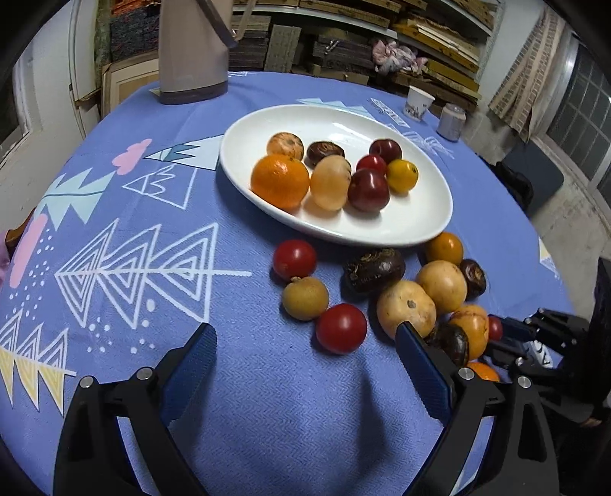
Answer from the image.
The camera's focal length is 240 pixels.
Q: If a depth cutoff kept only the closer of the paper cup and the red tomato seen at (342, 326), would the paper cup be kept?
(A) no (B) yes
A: (A) no
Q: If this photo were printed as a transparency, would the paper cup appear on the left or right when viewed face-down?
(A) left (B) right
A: (A) left
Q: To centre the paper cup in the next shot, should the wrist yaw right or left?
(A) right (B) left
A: (A) right
